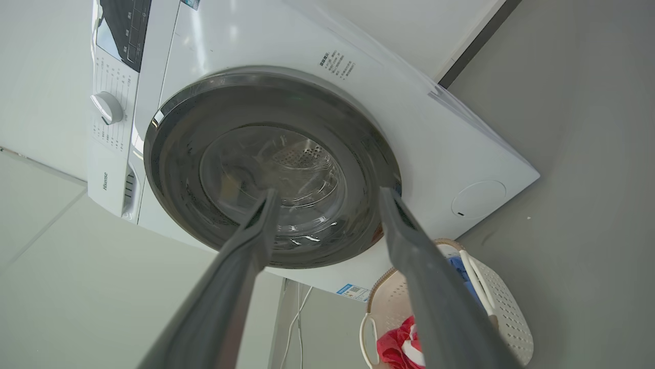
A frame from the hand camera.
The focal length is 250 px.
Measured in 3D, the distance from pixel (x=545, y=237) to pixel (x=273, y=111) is fifty-five centimetres.
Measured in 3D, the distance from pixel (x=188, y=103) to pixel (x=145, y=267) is one hundred twenty-four centimetres.
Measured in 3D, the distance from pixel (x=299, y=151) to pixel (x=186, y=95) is twenty-two centimetres.
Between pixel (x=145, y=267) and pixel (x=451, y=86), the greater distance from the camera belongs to pixel (x=145, y=267).
